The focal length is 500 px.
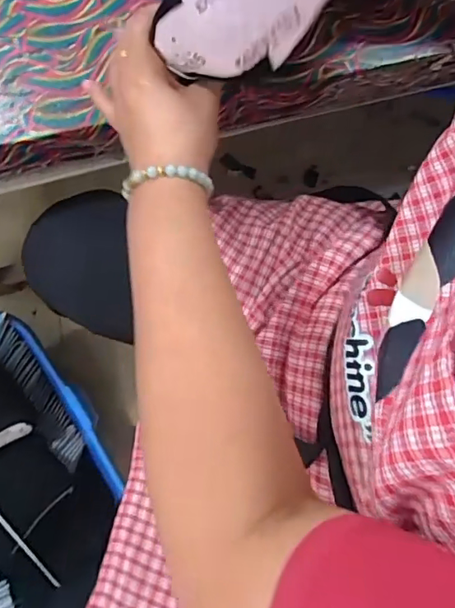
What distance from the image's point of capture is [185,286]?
288mm

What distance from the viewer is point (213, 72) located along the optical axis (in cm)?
30.0

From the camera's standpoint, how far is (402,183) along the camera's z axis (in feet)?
3.521

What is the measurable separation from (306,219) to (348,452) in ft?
0.746

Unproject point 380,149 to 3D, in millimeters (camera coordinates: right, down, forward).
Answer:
(339, -343, 1078)

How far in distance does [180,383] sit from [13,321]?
75.6cm

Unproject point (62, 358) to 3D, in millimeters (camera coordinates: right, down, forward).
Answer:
(-341, 102, 1083)

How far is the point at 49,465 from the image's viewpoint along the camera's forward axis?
91.0cm

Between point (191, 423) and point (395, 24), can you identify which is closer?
point (191, 423)

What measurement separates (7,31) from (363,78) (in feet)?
1.116

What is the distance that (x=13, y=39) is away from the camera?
42.8 centimetres

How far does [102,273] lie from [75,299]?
3.8 centimetres

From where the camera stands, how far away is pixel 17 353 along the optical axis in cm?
93.4

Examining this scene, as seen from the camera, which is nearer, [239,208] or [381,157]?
[239,208]

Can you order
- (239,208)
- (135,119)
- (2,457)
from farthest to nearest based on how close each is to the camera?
1. (2,457)
2. (239,208)
3. (135,119)

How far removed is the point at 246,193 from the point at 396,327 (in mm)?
877

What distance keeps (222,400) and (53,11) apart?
15.60 inches

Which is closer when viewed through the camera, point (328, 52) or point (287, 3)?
point (287, 3)

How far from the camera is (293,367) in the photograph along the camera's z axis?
44.6 centimetres

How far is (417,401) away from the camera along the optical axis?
19.6 cm

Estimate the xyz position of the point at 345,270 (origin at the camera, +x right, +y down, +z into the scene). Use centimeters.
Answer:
(10.3, -3.3, 45.2)

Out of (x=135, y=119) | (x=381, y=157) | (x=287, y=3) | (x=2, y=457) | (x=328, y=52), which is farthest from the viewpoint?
(x=381, y=157)

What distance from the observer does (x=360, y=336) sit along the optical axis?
0.326 meters
